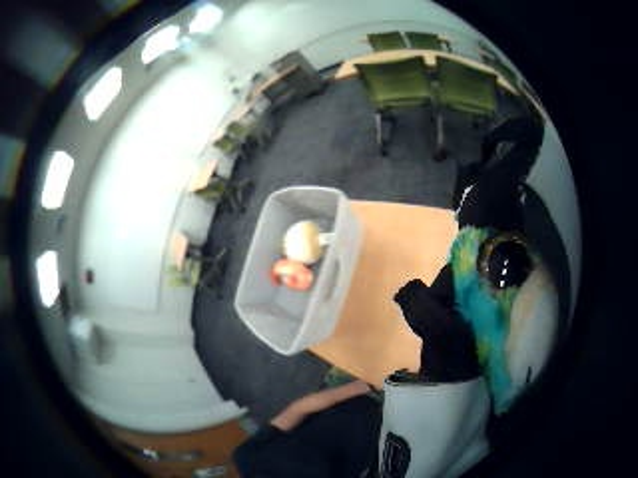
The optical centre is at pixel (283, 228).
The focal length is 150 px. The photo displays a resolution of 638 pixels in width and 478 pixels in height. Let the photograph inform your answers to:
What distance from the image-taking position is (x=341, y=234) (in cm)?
28.8

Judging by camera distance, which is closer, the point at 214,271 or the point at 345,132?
the point at 345,132

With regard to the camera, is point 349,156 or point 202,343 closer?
point 349,156

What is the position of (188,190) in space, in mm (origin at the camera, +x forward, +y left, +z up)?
(2427, 1690, 690)

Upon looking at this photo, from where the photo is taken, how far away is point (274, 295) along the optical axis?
47.1cm

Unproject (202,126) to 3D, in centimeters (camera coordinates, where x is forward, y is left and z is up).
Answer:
(248.9, 162.2, 205.3)

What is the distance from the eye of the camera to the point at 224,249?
2231 mm

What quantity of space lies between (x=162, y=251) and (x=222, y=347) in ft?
6.081

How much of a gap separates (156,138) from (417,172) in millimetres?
3638

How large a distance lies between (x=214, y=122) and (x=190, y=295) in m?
3.556

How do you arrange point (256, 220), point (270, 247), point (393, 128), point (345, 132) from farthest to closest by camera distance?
1. point (256, 220)
2. point (345, 132)
3. point (393, 128)
4. point (270, 247)

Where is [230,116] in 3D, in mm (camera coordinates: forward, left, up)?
(2704, 1130, 2390)

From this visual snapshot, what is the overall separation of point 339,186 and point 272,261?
116.5 cm

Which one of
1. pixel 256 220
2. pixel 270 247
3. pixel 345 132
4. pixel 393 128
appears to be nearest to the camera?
pixel 270 247

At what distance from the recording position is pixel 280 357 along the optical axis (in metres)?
1.190

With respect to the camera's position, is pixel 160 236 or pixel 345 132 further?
pixel 160 236

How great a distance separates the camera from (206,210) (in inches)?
109.14

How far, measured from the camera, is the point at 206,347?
6.370 ft

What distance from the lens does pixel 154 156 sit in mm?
1996

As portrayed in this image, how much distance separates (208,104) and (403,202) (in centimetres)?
377.9

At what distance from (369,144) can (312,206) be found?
4.582 feet

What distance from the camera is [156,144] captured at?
197.7 centimetres

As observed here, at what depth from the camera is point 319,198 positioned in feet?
1.120
